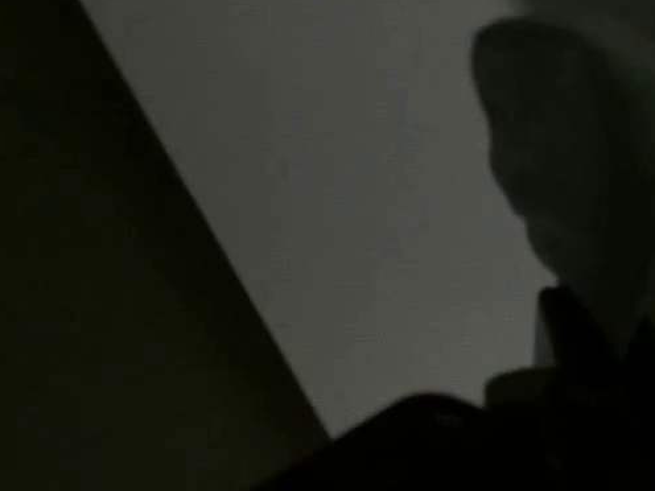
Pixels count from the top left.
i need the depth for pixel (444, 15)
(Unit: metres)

0.590 metres

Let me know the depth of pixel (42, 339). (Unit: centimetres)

70.8 centimetres

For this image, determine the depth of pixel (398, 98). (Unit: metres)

0.651 metres

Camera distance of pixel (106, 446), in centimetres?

72.7 centimetres

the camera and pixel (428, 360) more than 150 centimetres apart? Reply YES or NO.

NO

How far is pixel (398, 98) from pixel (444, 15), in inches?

3.1 inches

